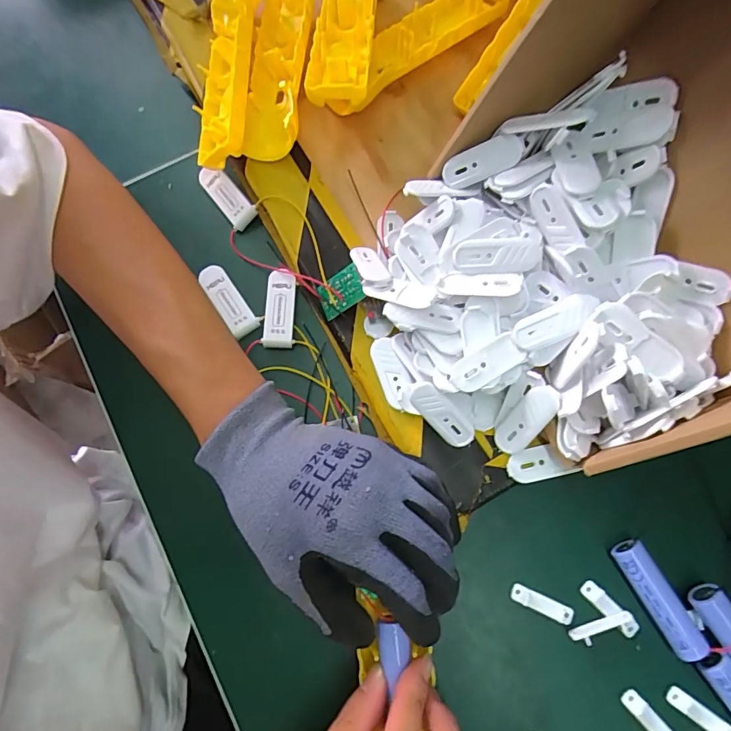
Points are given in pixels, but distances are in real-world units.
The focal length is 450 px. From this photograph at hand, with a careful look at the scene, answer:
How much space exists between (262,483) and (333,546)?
0.169 feet

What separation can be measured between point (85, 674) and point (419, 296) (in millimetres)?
354

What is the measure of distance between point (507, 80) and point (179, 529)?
34.2cm

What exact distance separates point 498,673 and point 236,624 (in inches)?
6.35

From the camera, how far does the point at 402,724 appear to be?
222 mm

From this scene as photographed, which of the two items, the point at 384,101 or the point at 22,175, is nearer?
the point at 22,175

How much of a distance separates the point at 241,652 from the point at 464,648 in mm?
136

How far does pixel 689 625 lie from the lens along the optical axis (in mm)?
257

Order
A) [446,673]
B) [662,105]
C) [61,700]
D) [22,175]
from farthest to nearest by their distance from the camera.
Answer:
[61,700], [446,673], [22,175], [662,105]

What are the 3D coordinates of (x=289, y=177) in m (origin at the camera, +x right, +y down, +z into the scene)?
(-0.056, -0.138, 0.333)

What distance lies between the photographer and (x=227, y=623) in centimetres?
28.2

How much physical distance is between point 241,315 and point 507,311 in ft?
0.583

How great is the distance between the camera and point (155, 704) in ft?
1.170

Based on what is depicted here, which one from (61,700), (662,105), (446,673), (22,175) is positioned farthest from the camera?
(61,700)

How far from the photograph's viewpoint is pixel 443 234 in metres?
0.290

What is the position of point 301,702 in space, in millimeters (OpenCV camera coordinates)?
(-37, 198, 267)

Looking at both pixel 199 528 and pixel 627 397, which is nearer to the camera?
pixel 627 397

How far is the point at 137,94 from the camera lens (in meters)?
0.391

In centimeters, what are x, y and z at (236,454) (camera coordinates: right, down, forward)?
(-7.1, 4.9, 25.0)

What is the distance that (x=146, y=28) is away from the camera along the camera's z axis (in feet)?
1.261

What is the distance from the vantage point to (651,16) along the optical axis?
8.97 inches

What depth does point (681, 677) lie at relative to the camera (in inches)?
10.37
